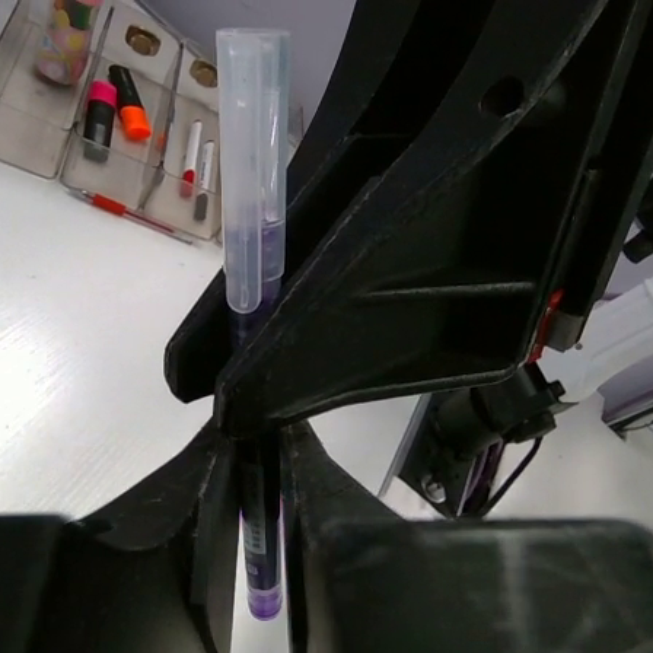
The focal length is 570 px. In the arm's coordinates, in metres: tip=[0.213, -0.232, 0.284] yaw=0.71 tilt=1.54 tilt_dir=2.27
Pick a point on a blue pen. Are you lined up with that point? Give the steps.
Blue pen: pixel (252, 54)
Spot straight below the gripper: (261, 420)
Error right in the picture ≈ -0.043 m
Error up in the picture ≈ 0.010 m
Picture right, in the arm's axes = (cos(yaw), sin(yaw)) = (cos(0.71), sin(0.71)) = (0.758, 0.652)
Picture up, in the arm's axes = (-sin(yaw), cos(yaw)) = (-0.652, 0.758)
Move = error right · picture right + error up · picture up = -0.043 · (0.758, 0.652) + 0.010 · (-0.652, 0.758) = (-0.039, -0.020) m
Goal = tip + move = (0.213, -0.232) + (-0.039, -0.020) = (0.174, -0.252) m
Length of the move = √((-0.039)² + (-0.020)²) = 0.044 m
Lined up (within 0.02 m)? 0.044 ≥ 0.02, so no
